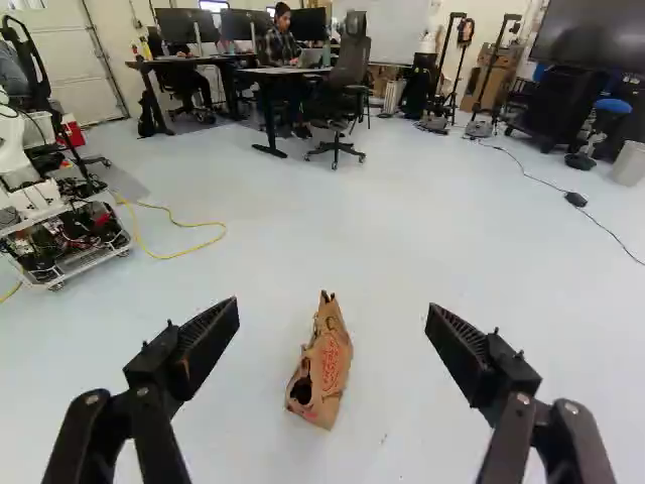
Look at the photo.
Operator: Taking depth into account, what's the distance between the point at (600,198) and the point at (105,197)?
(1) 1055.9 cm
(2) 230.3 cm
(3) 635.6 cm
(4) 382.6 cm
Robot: 4
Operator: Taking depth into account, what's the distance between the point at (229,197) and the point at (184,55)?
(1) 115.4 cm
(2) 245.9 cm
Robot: 2
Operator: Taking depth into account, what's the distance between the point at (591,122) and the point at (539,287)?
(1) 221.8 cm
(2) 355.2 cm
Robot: 2
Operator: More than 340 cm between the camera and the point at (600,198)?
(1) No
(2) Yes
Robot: 1
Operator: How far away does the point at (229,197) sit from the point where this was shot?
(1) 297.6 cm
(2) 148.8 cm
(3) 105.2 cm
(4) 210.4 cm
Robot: 4
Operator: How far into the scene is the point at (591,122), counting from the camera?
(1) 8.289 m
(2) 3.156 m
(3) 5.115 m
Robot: 2
